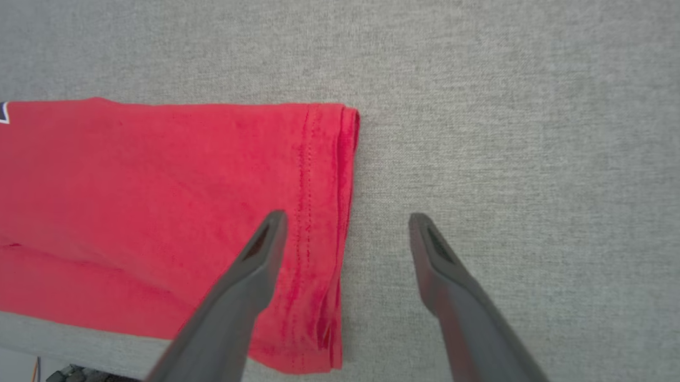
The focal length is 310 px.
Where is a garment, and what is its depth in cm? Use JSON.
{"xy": [107, 196], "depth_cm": 16.8}
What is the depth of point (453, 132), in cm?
13.8
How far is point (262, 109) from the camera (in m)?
0.146
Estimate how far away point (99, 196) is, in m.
0.169
